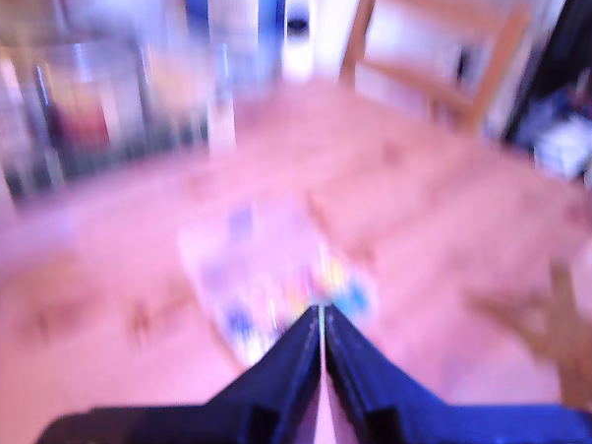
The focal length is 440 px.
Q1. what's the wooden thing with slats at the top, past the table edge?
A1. looks like a chair

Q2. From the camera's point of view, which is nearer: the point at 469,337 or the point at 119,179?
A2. point at 469,337

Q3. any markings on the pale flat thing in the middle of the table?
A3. Yes, it has blurry patches of color, including blue, yellow and green.

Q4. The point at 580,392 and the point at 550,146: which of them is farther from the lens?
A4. point at 550,146

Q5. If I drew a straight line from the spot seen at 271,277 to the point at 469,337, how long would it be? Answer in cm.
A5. 18.0

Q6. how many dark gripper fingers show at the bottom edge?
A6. There are two of them.

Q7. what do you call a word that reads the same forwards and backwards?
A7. It's called a palindrome.

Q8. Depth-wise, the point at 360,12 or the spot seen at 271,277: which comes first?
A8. spot seen at 271,277

